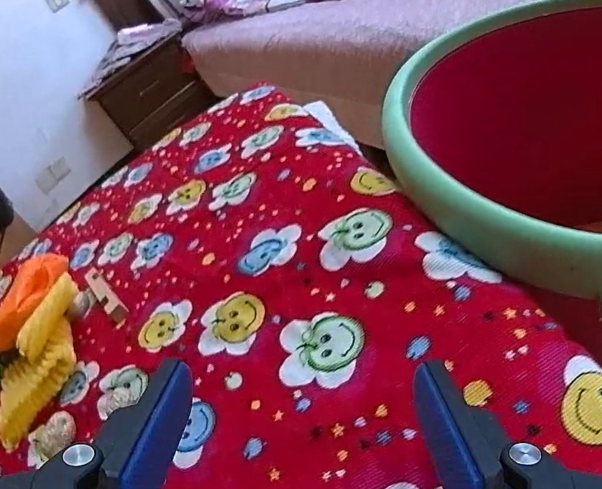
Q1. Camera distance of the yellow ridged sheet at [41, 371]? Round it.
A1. The depth is 23 centimetres.

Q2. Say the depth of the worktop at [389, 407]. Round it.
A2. Maybe 14 centimetres.

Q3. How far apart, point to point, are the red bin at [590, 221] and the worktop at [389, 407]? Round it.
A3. Somewhere around 32 centimetres.

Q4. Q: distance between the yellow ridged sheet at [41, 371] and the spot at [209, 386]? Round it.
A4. About 12 centimetres apart.

